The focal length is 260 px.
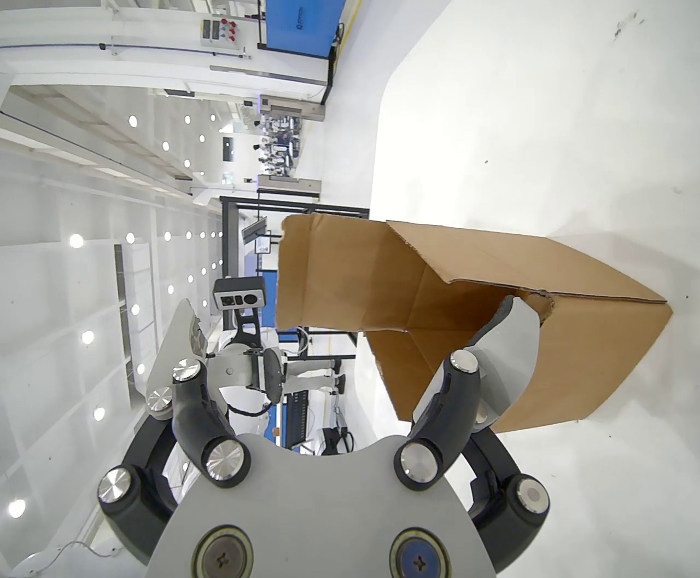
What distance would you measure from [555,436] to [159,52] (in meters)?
3.84

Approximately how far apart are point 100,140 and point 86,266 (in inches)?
66.06

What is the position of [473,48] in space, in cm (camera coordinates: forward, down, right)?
(23.8, -22.1, 13.4)

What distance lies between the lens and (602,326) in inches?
4.14

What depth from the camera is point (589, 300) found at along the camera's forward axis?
101 mm

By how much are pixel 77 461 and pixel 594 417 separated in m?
5.10

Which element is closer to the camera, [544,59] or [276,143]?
[544,59]

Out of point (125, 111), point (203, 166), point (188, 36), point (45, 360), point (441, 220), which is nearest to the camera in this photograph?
point (441, 220)

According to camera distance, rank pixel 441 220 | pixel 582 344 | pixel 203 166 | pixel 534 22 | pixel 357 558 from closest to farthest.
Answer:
pixel 357 558, pixel 582 344, pixel 534 22, pixel 441 220, pixel 203 166

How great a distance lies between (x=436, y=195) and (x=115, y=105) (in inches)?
186.38

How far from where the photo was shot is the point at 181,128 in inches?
175.96

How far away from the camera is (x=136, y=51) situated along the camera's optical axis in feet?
8.05

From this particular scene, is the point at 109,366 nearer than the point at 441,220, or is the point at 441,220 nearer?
the point at 441,220

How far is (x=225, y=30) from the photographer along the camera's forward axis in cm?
258.7

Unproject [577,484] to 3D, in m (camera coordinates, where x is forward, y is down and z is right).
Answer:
(0.145, 0.126, 0.150)

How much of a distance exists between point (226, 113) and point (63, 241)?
3.15 meters

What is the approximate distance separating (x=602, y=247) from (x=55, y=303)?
4.51 meters

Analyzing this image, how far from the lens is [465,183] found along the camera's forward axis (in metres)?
0.25

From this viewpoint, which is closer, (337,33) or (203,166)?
(337,33)

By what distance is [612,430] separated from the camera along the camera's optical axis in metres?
0.13

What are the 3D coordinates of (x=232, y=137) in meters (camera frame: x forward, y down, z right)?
(4.520, -2.433, -1.761)

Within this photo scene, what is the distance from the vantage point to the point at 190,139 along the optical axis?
4.55 meters

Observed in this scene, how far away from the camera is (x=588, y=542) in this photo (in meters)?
0.13
